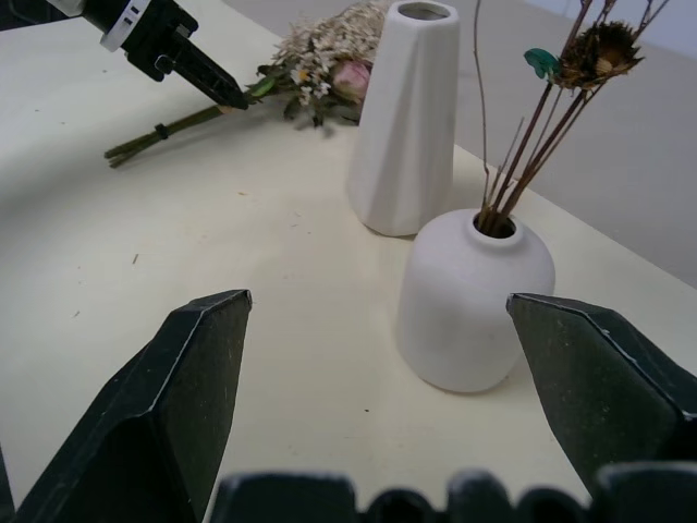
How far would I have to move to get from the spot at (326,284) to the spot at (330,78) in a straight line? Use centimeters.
They're about 22.0 centimeters apart.
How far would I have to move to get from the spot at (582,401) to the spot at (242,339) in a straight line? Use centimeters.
They're about 7.1 centimeters apart.
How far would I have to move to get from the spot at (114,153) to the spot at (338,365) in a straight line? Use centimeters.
They're about 28.4 centimeters apart.
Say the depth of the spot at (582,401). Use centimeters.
Around 7.6 centimeters.
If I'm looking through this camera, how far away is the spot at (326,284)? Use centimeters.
Looks like 30.4 centimeters.
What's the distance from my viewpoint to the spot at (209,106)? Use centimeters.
Roughly 45.8 centimeters.
